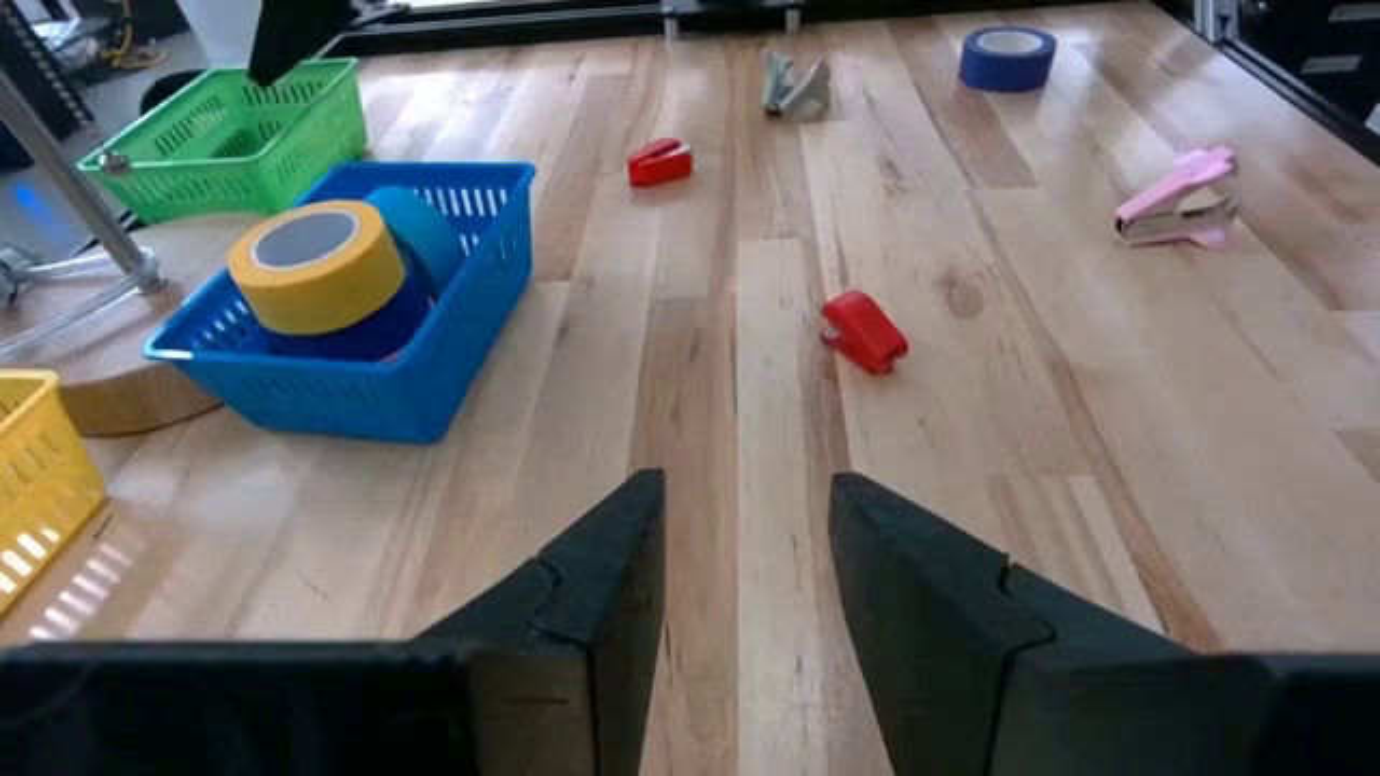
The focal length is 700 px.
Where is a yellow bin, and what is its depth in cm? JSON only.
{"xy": [50, 477], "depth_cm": 26.1}
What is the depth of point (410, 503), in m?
0.28
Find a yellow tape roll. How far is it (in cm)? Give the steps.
Pixel: (318, 270)
Edges: (249, 302), (388, 233)
Size in pixels = √((388 - 249)² + (302 - 233)²) = 155 px
Actual size ≈ 5.9 cm
Depth = focal length · actual size / size in pixels = 700 · 5.9 / 155 = 26.6 cm
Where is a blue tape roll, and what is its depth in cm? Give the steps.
Pixel: (1008, 52)
Edges: (962, 59), (1053, 59)
Size in pixels = 1053 - 962 = 91 px
Actual size ≈ 6.2 cm
Depth = focal length · actual size / size in pixels = 700 · 6.2 / 91 = 47.7 cm
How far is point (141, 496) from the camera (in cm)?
29.6
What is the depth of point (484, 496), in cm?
28.2
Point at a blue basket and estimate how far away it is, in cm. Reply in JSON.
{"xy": [391, 399], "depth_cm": 27.5}
